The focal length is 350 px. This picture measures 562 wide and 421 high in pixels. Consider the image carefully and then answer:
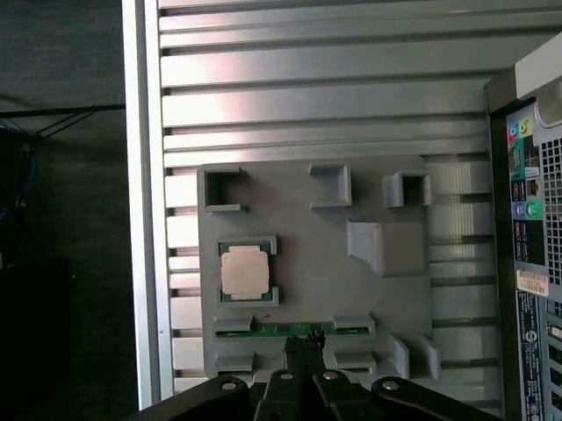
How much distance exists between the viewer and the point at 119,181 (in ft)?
3.916

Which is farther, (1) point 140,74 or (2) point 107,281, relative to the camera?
(2) point 107,281

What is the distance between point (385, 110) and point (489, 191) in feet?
0.415

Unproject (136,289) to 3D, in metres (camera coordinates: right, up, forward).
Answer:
(-0.142, -0.074, 0.342)

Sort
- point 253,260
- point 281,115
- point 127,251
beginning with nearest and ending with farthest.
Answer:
point 253,260 < point 281,115 < point 127,251

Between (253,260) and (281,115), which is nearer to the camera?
(253,260)

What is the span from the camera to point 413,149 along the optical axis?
333 mm

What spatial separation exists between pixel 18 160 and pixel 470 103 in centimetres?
132.9

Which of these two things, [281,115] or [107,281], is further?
[107,281]

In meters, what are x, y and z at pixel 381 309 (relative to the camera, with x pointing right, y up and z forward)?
(0.096, -0.089, 0.328)

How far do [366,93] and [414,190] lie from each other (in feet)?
0.344

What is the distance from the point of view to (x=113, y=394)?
118.0cm

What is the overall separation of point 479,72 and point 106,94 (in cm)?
121.8

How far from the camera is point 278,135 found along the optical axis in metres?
0.339

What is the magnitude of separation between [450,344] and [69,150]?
4.280 ft

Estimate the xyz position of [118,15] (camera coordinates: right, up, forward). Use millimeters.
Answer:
(-563, 700, 1203)

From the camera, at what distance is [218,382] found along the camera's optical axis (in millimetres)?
105

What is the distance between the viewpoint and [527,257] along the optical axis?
0.970ft

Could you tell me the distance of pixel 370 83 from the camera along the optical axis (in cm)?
33.5

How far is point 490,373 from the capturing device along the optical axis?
0.332 m

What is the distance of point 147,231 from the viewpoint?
0.344 meters

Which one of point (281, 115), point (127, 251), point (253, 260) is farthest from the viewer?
point (127, 251)

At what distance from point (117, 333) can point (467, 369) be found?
3.780ft
